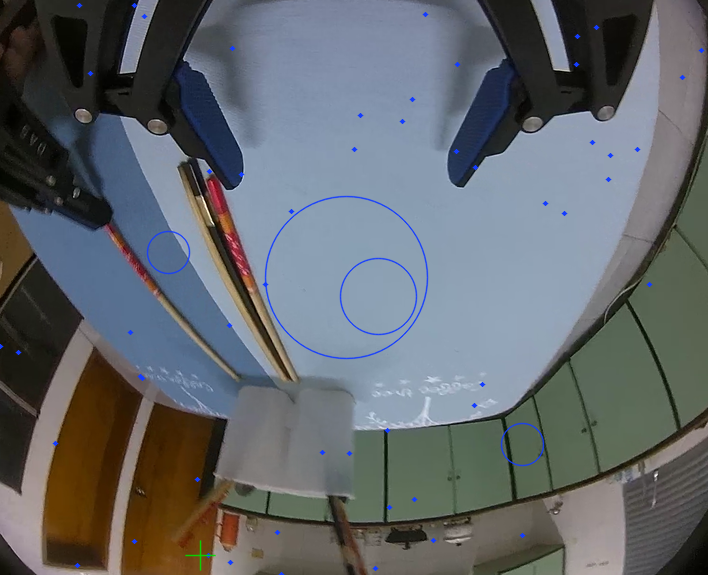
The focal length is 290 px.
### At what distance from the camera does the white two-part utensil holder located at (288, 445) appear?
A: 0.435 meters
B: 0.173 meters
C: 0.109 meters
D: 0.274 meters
D

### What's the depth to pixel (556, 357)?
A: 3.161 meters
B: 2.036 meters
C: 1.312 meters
C

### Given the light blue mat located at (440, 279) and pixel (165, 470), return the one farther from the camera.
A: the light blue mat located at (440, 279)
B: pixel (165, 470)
B

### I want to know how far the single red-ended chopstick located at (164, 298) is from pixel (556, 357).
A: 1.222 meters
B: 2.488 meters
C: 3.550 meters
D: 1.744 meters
D

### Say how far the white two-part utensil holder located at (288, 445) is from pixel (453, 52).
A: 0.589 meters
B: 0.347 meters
B

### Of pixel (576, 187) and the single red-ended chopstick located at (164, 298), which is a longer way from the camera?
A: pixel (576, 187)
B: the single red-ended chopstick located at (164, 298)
B

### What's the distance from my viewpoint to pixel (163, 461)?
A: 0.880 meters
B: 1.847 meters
B

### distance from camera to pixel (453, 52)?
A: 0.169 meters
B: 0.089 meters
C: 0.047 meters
B

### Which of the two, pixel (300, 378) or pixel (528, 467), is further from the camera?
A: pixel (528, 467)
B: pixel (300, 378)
A

